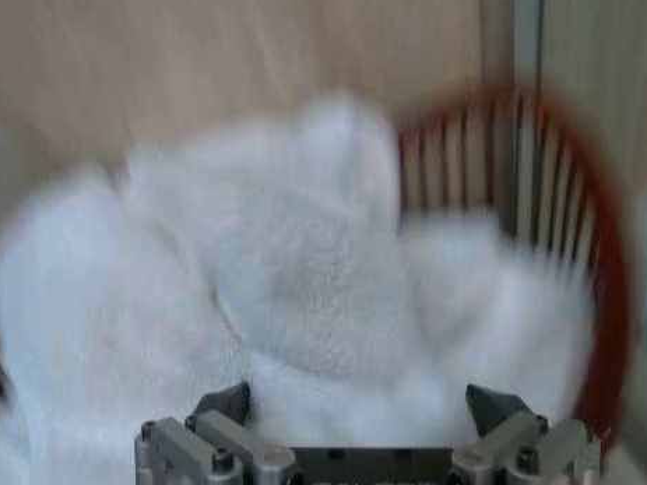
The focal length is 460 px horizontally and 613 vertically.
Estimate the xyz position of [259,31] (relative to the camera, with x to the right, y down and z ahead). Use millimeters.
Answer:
(-46, -117, 340)

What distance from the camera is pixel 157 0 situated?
0.314 meters

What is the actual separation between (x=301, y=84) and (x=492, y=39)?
0.156 meters

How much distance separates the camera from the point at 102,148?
34.4cm

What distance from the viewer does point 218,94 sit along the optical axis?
351mm

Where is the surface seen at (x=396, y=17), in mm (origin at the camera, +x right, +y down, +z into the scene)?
(59, -133, 361)

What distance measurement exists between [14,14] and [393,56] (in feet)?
0.871

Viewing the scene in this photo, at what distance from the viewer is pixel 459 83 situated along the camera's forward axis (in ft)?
1.296

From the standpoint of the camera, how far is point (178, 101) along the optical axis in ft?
1.134

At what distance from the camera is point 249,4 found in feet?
1.085

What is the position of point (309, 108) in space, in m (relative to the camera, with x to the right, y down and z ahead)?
(-0.010, -0.082, 0.375)

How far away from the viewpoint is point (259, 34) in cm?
34.1

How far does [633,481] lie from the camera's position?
470 millimetres

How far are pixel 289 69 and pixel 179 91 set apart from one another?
8.4 cm

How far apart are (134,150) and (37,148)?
0.211 ft

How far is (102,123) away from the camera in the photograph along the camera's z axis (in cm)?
33.7
